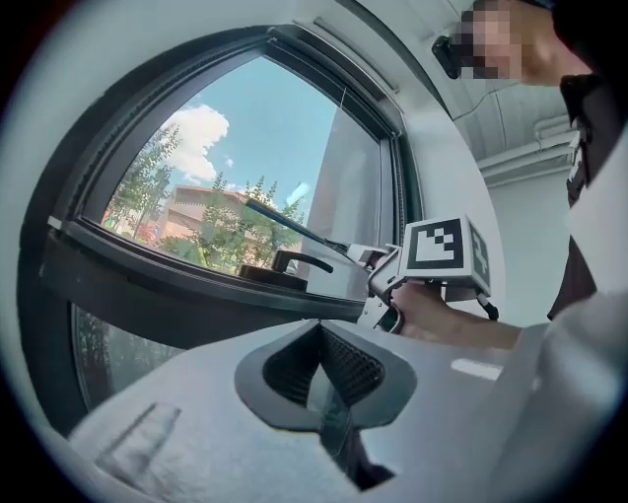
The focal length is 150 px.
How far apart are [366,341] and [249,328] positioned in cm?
16.5

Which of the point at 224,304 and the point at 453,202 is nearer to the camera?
the point at 224,304

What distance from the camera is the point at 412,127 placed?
533mm

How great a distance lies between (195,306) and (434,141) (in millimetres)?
878

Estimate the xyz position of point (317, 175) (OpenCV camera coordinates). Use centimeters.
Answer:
(1.1, -23.6, 42.8)

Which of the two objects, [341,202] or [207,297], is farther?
[341,202]

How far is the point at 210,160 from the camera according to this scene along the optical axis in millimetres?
266

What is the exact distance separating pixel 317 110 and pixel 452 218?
0.605 m

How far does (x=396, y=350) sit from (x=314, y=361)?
61 millimetres

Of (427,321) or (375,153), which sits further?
(375,153)

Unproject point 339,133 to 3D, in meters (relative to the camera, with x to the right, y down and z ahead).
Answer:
(0.099, -0.464, 0.487)

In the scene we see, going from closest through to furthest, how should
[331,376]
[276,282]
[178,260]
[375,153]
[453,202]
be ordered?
[331,376]
[178,260]
[276,282]
[453,202]
[375,153]

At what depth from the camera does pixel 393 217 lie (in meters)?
0.451

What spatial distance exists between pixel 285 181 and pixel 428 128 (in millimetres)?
716

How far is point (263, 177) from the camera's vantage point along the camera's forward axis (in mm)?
336

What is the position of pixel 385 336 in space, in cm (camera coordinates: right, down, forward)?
(4.2, 5.0, 7.5)

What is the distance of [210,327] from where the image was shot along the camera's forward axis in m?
0.152

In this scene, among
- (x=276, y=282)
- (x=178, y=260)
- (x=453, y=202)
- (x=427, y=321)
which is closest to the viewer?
(x=427, y=321)

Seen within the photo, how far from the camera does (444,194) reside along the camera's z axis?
381mm

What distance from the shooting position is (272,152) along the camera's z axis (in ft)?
1.136

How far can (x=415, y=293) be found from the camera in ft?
0.425

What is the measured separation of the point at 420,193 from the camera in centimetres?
44.0

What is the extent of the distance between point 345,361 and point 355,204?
1.707 feet
